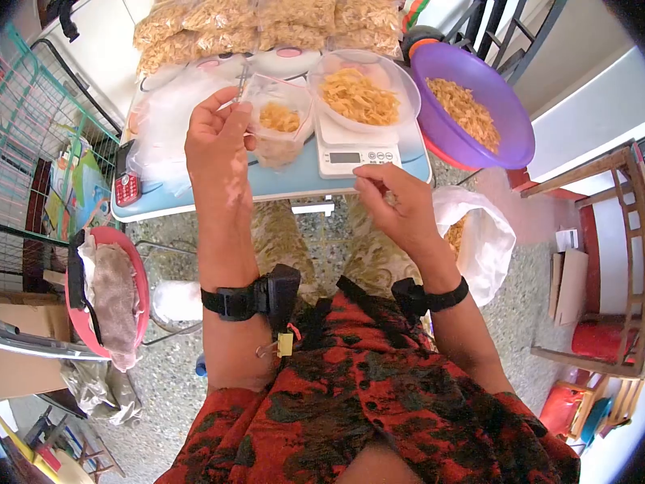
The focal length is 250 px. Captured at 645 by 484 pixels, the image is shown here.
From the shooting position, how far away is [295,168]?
0.38 meters

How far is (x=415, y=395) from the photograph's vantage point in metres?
0.20

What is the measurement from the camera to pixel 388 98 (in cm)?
35.4

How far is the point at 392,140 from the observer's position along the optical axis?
1.238ft

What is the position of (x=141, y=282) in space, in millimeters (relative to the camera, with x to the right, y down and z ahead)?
(-360, 82, 394)

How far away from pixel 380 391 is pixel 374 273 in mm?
305

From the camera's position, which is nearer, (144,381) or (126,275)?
(126,275)

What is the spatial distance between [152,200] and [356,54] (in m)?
0.51

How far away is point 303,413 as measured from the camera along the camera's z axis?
18.5cm

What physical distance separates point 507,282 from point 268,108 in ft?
4.12

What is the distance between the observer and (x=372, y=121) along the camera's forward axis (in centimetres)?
33.7

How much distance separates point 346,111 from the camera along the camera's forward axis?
0.33m

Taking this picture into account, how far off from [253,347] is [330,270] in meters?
0.63

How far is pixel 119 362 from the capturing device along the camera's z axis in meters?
0.32

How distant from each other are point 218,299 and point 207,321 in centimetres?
4.2

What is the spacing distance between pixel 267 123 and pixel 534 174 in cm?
132.4

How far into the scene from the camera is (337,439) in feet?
0.50

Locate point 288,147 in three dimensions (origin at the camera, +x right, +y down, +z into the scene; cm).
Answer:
(-4.4, -12.6, 31.2)

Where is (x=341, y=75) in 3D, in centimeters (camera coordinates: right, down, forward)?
(3.2, -26.7, 33.5)
